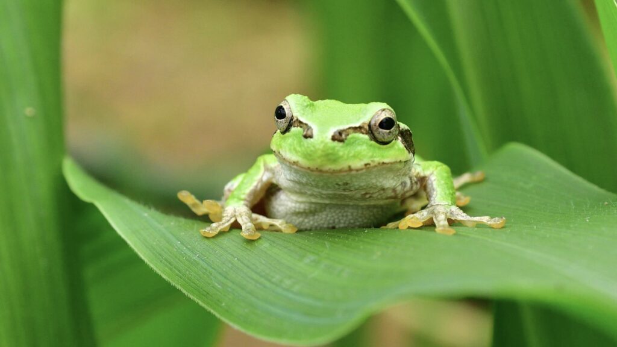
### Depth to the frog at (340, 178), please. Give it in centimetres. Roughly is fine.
7

